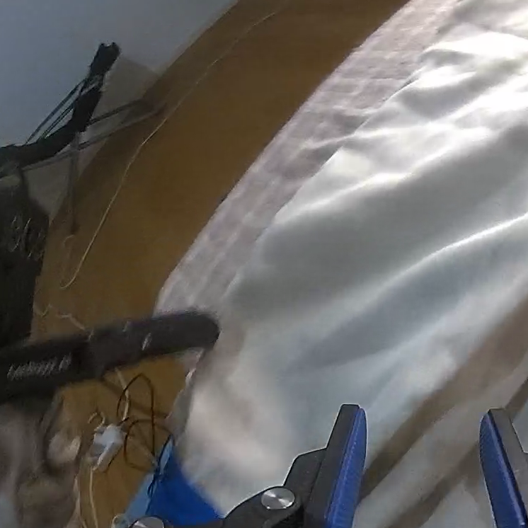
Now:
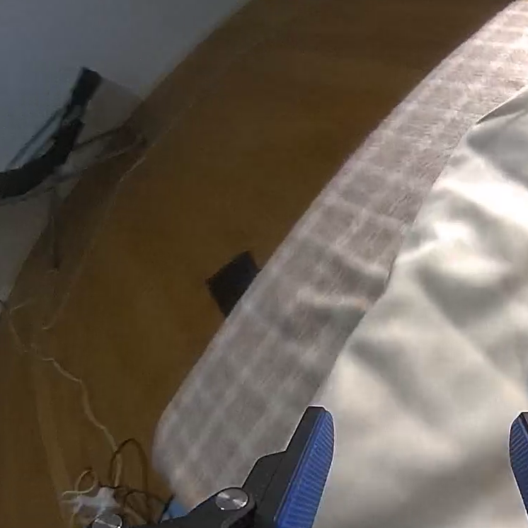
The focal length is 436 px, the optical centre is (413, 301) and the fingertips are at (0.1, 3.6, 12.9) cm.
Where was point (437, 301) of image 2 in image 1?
[418, 108]
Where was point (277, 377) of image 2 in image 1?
[278, 208]
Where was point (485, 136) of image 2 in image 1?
[465, 9]
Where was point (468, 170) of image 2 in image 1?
[451, 34]
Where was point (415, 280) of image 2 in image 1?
[400, 100]
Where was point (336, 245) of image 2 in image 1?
[338, 106]
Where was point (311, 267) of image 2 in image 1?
[314, 126]
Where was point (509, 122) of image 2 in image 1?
out of view
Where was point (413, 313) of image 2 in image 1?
[398, 118]
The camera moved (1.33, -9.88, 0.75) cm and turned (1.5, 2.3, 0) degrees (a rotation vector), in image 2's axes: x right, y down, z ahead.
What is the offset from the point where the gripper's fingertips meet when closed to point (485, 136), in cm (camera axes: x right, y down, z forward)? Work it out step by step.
Same point in image 1: (465, 9)
Lens distortion: too large to triangulate
Depth ≈ 28.5 cm
Right of the camera ≈ 5.1 cm
Down from the camera ≈ -11.5 cm
From the fingertips = (right, down, depth) − fingertips = (5.1, -11.5, 28.5) − (0.1, 3.6, 12.9) = (5.0, -15.1, 15.6) cm
If I closed now, would that point be between the fingertips? no
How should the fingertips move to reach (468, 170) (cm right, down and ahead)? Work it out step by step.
Same point in image 1: (451, 34)
Lens distortion: too large to triangulate
Depth ≈ 28.6 cm
Right of the camera ≈ 3.7 cm
Down from the camera ≈ -8.9 cm
From the fingertips = (right, down, depth) − fingertips = (3.7, -8.9, 28.6) − (0.1, 3.6, 12.9) = (3.6, -12.5, 15.7) cm
If I closed now, would that point be between the fingertips? no
